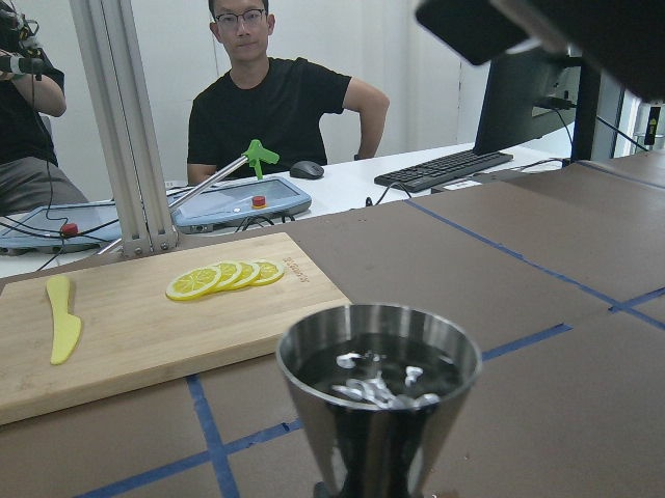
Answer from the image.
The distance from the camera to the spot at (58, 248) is 918 mm.
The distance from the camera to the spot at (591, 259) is 570 mm.
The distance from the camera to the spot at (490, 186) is 856 mm.
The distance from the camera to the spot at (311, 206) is 1120 mm.
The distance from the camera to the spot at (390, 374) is 138 mm.
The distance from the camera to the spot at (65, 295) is 494 mm.
